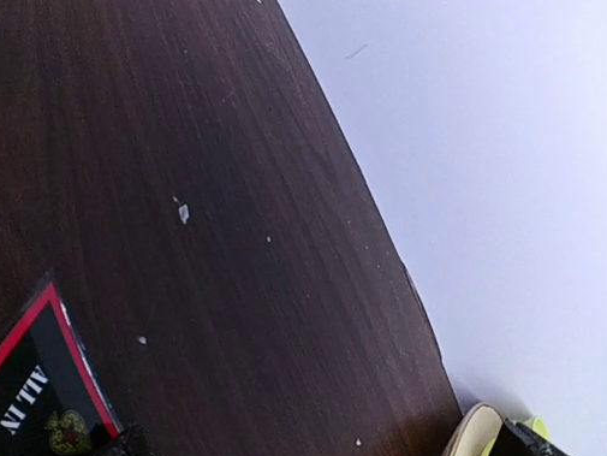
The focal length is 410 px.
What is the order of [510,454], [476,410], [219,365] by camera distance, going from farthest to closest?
[476,410] → [219,365] → [510,454]

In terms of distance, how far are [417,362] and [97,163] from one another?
23.2cm

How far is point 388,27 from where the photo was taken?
281 mm

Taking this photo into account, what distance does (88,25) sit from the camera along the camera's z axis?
0.487 feet

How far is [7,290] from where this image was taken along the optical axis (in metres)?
0.094

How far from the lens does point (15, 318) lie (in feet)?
0.296

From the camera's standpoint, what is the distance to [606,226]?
0.225 metres

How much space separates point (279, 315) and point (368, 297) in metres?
0.082

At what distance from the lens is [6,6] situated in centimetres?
11.7

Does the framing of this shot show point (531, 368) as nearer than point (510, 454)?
No

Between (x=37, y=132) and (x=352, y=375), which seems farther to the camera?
(x=352, y=375)

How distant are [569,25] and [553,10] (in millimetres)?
15

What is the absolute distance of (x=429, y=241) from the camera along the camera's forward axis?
0.294 metres

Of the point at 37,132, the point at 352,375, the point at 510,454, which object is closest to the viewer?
the point at 510,454

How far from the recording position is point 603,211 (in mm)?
225

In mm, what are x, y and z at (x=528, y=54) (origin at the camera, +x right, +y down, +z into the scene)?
(152, -120, 233)

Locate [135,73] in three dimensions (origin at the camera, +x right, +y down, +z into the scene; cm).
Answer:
(-7.5, -6.8, 16.2)

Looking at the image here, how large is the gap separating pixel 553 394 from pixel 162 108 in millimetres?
330

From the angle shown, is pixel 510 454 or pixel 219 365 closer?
pixel 510 454

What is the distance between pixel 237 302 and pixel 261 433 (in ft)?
0.176

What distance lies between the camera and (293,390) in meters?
0.167

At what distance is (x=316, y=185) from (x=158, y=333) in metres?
0.143

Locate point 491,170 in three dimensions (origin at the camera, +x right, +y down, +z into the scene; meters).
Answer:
(0.131, -0.041, 0.264)
